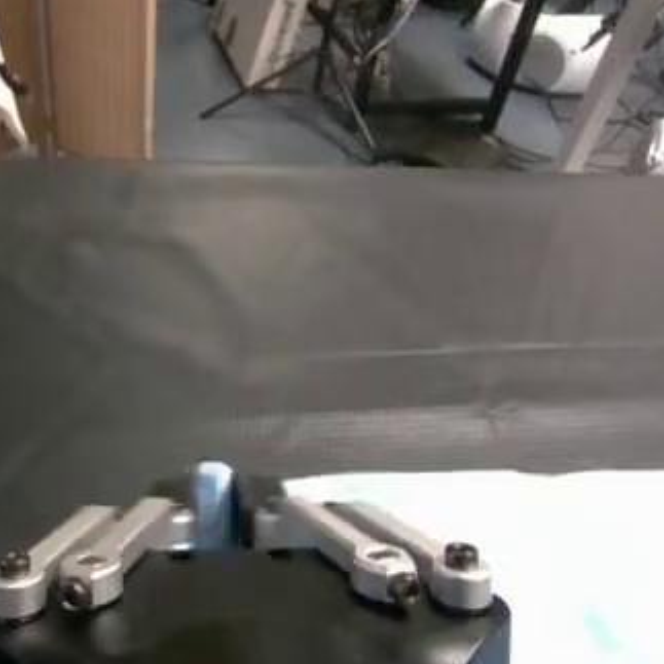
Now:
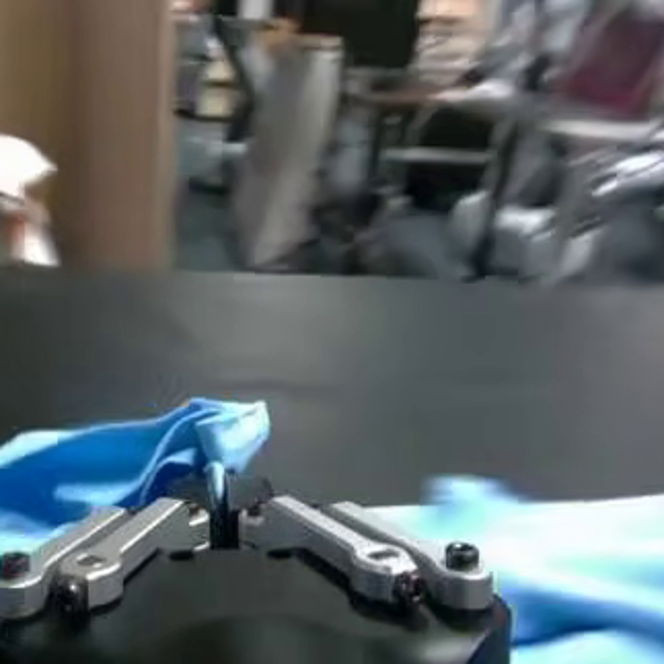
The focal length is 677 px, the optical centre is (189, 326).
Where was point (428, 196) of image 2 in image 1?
out of view
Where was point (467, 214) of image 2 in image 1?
[494, 19]
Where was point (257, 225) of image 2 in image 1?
[256, 26]
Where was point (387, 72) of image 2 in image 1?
out of view
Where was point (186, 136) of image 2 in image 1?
out of view
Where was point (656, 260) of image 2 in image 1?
out of view
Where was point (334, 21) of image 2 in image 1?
out of view
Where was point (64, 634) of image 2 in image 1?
on the gripper
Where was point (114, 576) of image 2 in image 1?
moved
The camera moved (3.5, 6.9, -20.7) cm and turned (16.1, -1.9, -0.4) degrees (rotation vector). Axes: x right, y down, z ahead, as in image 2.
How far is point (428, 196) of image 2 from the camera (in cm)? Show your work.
In image 1: out of view, so can't triangulate
Estimated depth ≈ 385.2 cm
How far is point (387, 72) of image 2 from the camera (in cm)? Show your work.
In image 1: out of view, so can't triangulate
Estimated depth ≈ 263.2 cm
